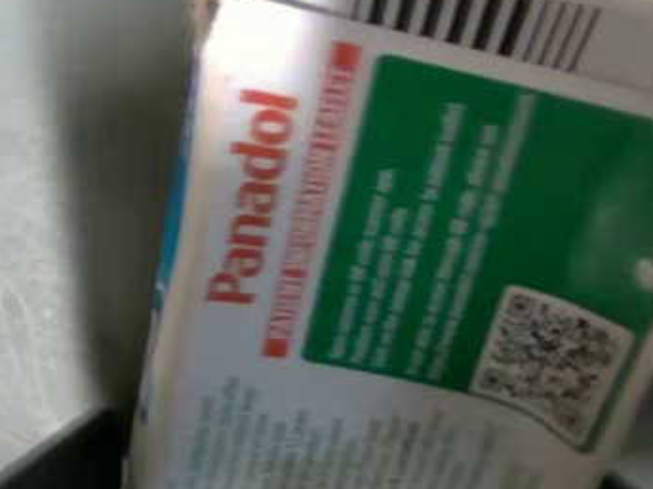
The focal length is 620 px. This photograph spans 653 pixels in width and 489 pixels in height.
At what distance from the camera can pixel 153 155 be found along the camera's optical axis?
0.081 metres

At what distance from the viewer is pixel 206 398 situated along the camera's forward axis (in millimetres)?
63

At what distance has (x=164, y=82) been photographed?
7.8 centimetres

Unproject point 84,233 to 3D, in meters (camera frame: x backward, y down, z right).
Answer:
(-0.085, -0.002, -0.034)

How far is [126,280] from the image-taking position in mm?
88

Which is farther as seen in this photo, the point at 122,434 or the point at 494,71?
the point at 122,434

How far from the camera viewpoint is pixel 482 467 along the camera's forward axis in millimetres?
64

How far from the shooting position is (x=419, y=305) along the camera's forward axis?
58 mm

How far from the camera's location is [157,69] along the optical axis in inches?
3.03

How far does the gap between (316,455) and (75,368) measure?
4.7 centimetres

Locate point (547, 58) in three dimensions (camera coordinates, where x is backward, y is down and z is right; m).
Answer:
(-0.051, -0.015, 0.018)

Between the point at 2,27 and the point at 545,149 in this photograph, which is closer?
the point at 545,149

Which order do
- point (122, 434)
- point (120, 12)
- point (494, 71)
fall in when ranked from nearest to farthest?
point (494, 71), point (120, 12), point (122, 434)

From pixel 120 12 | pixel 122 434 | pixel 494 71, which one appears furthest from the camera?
pixel 122 434

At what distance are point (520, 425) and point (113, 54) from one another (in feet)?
0.208

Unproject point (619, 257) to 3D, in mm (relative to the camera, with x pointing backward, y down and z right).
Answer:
(-55, 1, 26)

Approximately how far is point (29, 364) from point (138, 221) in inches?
1.16

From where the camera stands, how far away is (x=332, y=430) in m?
0.063

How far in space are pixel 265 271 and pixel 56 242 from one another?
0.042 meters

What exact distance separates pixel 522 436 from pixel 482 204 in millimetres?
25

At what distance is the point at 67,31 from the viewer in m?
0.075

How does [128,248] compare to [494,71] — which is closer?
[494,71]
